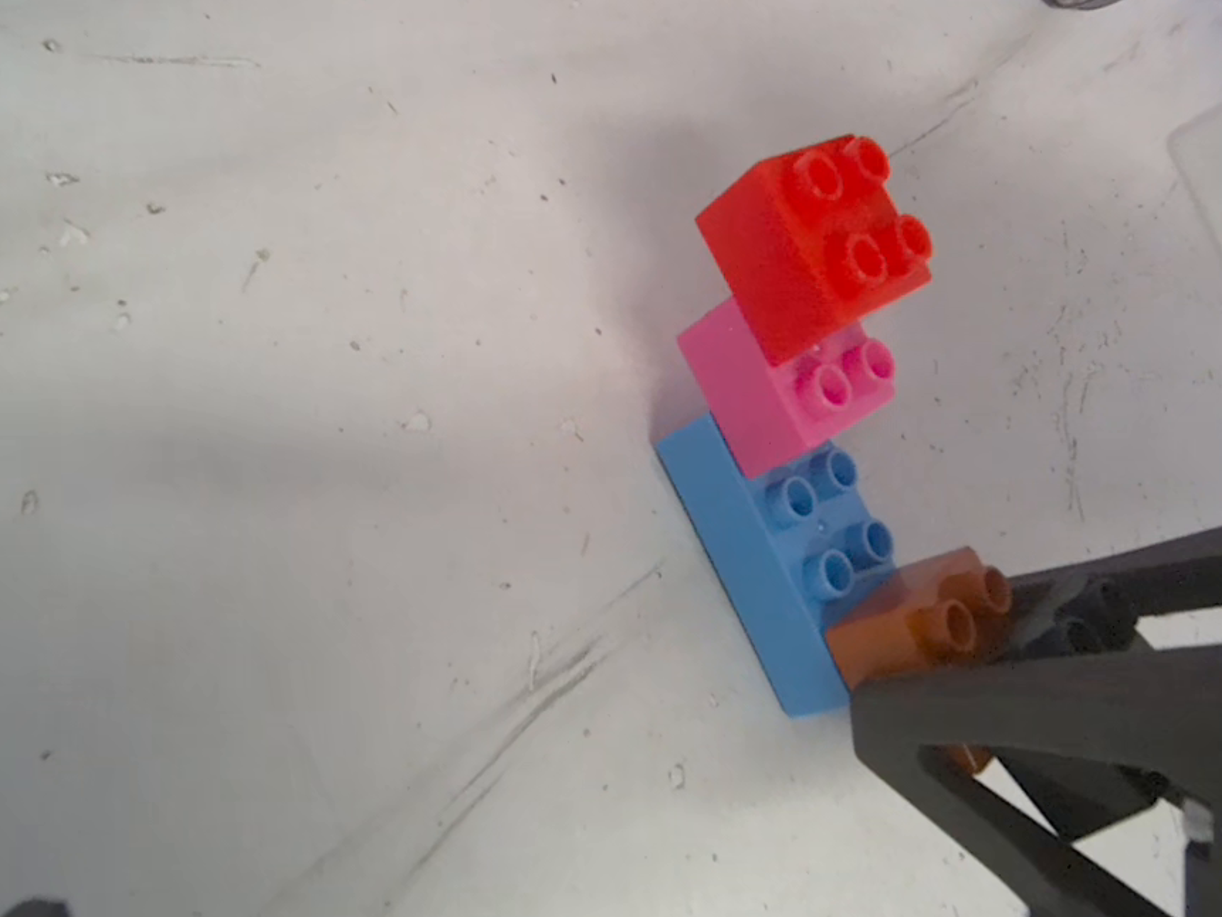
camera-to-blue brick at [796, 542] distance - 0.200 m.
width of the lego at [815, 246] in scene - 0.036 m.
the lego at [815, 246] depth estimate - 0.176 m.
